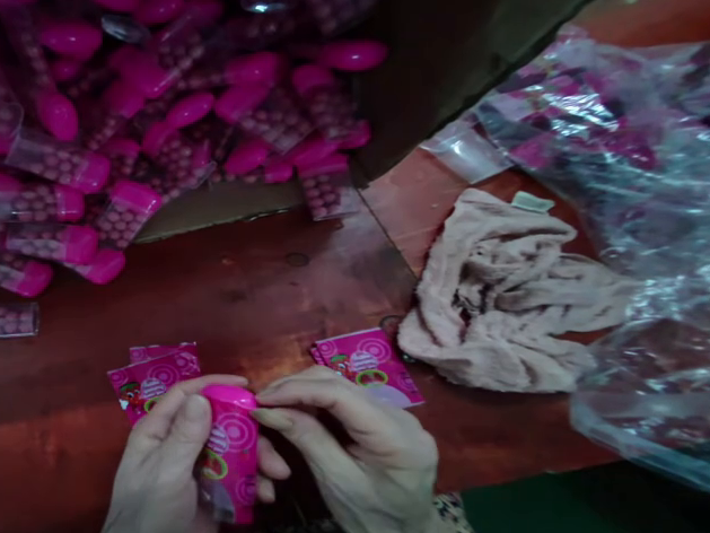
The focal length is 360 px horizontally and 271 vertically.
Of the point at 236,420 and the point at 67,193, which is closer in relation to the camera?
the point at 236,420

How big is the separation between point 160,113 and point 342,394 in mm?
280

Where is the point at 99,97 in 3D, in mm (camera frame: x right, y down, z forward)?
(-173, -173, 220)

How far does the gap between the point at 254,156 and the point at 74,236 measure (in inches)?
6.08

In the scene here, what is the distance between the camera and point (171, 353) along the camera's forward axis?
23.6 cm

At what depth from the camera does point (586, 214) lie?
1.186 ft

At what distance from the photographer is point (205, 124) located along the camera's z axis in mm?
277

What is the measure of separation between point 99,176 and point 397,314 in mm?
260

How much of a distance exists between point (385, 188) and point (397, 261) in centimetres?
8.5

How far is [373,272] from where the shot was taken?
0.322 m

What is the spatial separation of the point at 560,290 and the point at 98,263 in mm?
302

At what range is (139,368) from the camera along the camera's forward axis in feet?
0.730

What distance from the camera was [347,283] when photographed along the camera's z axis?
1.017 ft

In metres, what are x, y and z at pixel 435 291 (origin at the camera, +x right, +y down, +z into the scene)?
(0.050, 0.024, 0.319)

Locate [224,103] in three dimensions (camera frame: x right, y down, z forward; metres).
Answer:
(-0.080, -0.150, 0.239)

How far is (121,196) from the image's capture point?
0.224 meters

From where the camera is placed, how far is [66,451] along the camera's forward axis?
0.187 meters

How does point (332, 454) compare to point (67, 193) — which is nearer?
point (332, 454)

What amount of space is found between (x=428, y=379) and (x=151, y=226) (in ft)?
0.826

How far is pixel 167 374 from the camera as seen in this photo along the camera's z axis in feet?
0.753
